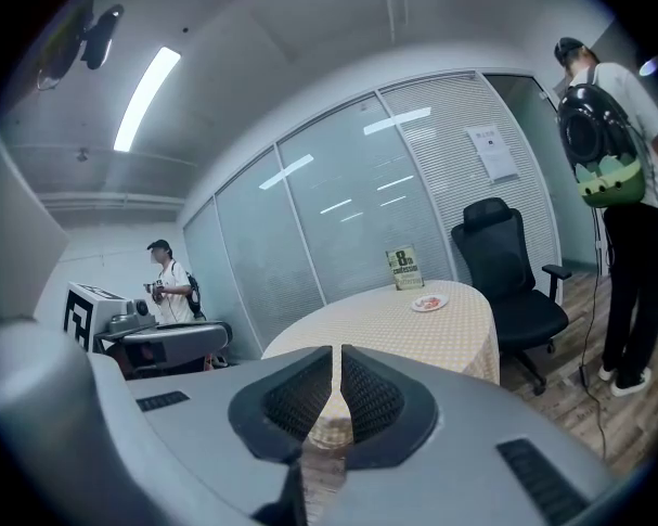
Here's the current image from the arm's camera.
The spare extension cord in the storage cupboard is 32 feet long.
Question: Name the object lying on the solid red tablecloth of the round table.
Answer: The tablecloth is not solid red but a pale yellow and white check, and a small plate and a sign are on it.

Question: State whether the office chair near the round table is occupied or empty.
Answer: Empty

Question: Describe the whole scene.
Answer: This is a wide fisheye view of an indoor room with glass partitions, a wood-look floor and bright ceiling lights. A round table with a checked cloth holds a plate and a small sign, with a black office chair beside it. Two people in caps and light tops stand in the room, one on the left and one on the right, and grey equipment fills the foreground.

Question: Farther one, pixel (365, 132) or pixel (267, 142)? Reply in plain English.
Answer: Given pixel (365, 132) and pixel (267, 142), the farther one from the lens is pixel (267, 142).

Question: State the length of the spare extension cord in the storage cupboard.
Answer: 32 feet

